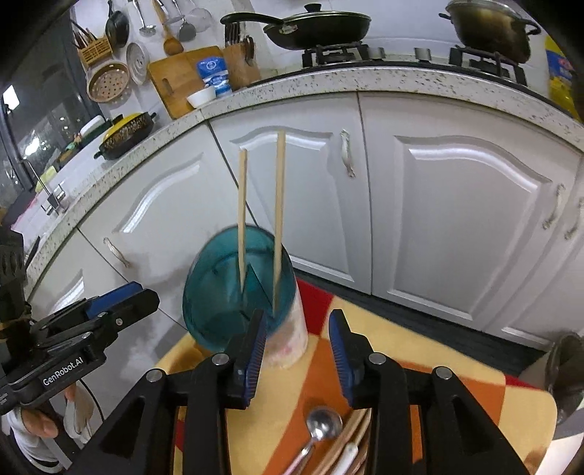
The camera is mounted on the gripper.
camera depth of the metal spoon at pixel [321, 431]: 0.18 m.
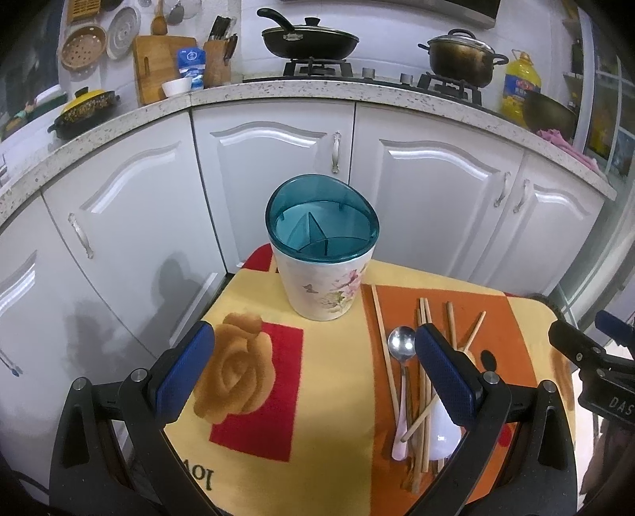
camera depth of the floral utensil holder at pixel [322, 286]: 0.25 m.
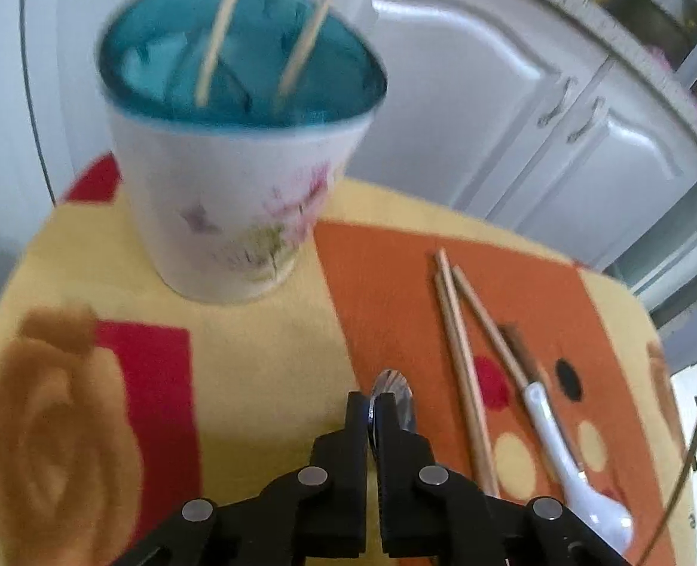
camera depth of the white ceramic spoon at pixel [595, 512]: 0.16 m.
